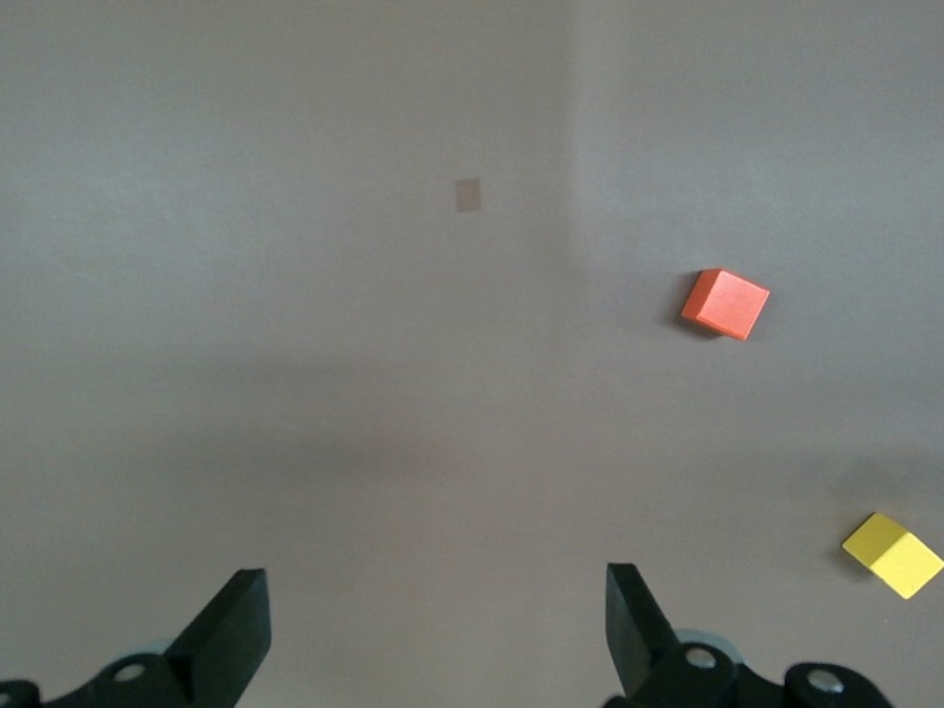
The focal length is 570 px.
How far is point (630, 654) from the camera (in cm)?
12.8
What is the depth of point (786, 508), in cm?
57.3
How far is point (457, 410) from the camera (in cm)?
57.4
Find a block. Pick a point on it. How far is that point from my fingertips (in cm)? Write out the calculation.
Where the fingertips would meet: pixel (440, 576), depth ≈ 16.4 cm
Block: pixel (879, 545), depth ≈ 53.9 cm
Forward = object depth - fingertip depth = 53.9 - 16.4 = 37.5 cm
Right of the fingertips ≈ 39.4 cm
Down from the fingertips ≈ 11.3 cm
Distance = sqrt(forward^2 + right^2 + down^2) = sqrt(37.5^2 + 39.4^2 + 11.3^2) = 55.6 cm
